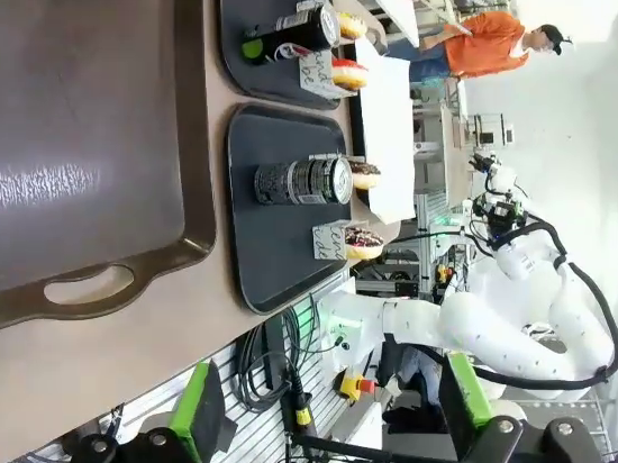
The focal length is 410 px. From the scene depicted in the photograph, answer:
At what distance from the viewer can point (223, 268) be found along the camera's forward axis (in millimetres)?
459

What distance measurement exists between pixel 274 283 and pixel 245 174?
0.506 ft

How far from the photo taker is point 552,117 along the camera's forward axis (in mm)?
3691

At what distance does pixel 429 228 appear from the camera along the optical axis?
237.4cm

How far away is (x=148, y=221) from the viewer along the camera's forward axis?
1.160 feet

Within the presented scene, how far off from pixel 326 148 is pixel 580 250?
4.430 meters

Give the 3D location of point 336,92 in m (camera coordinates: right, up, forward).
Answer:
(0.046, 0.233, 0.657)

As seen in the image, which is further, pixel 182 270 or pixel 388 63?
pixel 388 63

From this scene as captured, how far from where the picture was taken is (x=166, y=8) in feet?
1.166

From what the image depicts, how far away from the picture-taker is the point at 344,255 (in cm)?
62.8

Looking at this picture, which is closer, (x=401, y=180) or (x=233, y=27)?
(x=233, y=27)

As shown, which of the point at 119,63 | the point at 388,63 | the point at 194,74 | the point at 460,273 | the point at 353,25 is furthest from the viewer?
the point at 460,273

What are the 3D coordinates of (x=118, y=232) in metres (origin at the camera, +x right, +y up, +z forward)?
(-0.163, 0.000, 0.324)

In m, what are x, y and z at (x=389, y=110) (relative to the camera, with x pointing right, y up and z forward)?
(0.186, 0.282, 0.911)

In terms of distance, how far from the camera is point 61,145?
0.271m

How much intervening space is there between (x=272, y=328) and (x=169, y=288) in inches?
17.38

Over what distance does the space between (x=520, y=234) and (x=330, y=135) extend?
2.004ft

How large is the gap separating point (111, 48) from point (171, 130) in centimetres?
10.2

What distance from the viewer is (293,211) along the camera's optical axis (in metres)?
0.593

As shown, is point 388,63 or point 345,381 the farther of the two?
point 345,381

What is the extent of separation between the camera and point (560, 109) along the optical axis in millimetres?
3621

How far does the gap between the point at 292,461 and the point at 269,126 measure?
25.99 inches

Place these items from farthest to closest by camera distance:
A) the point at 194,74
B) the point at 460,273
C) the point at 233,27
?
the point at 460,273 > the point at 233,27 > the point at 194,74
